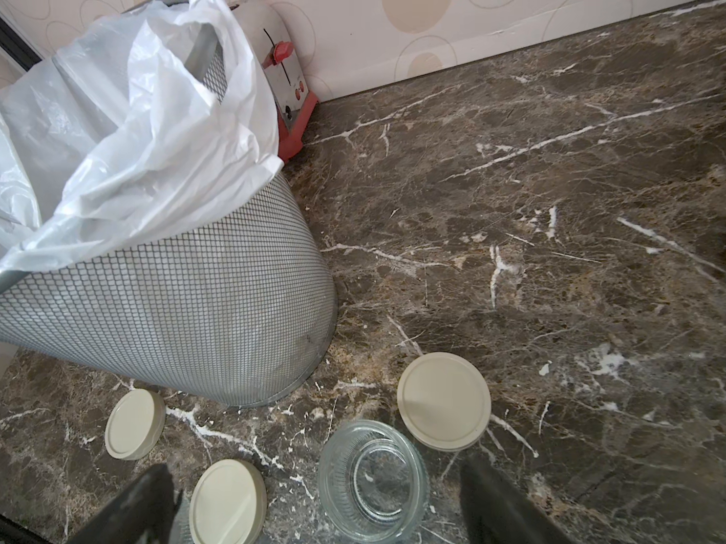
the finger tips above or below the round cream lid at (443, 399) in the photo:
below
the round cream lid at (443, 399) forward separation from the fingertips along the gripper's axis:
0.16 metres
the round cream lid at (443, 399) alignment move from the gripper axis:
0.11 metres right, 0.12 metres down
